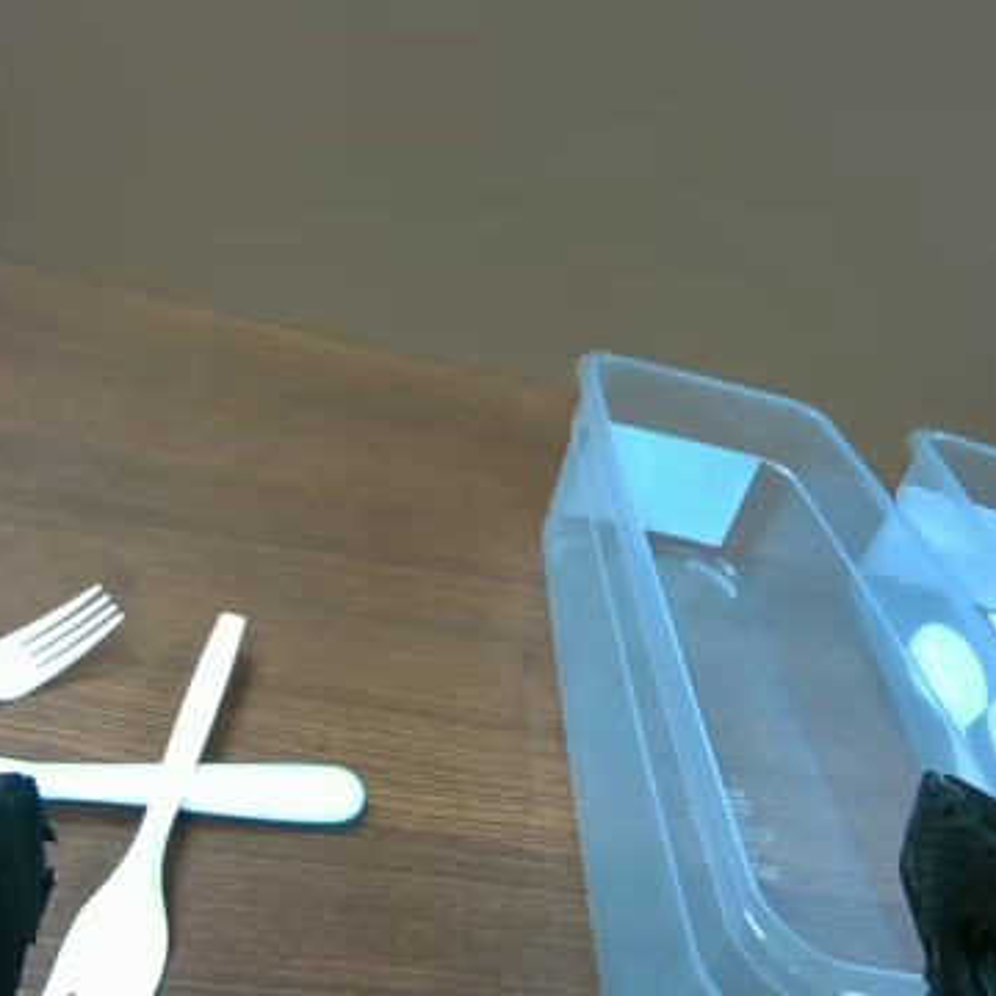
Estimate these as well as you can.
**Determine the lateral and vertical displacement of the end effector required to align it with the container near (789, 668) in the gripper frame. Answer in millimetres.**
The in-plane displacement from the gripper axis to the container near (789, 668) amounts to 147 millimetres to the right and 189 millimetres down.

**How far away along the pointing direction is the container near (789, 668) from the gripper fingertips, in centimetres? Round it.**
The container near (789, 668): 28 centimetres.

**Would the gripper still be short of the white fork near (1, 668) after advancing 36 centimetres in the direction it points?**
Nope.

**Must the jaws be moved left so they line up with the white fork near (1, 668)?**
Yep.

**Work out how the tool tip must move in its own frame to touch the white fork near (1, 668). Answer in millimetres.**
The gripper should go 162 millimetres to the left, 112 millimetres down and 175 millimetres forward.

